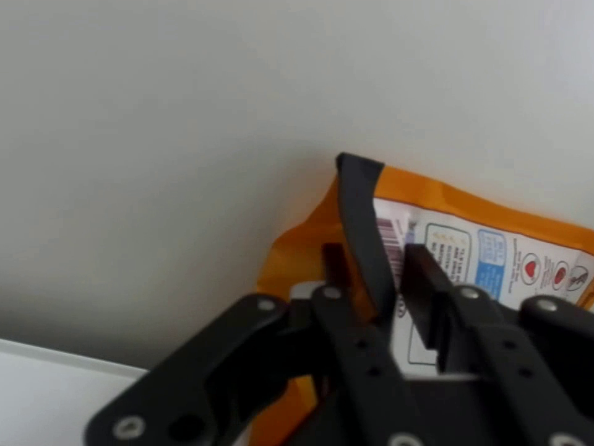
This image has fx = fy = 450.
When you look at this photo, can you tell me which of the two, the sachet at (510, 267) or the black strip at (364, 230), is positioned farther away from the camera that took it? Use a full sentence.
When the sachet at (510, 267) and the black strip at (364, 230) are compared by camera distance, the farther is the sachet.
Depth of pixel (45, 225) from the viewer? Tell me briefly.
The camera sees pixel (45, 225) at a depth of 159 millimetres.
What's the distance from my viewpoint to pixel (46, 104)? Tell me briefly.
The depth of pixel (46, 104) is 139 millimetres.
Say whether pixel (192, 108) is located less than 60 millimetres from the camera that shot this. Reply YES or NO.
NO.
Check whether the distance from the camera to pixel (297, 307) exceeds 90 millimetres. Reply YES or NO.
YES.
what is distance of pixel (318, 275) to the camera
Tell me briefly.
In camera coordinates, pixel (318, 275) has a depth of 169 millimetres.
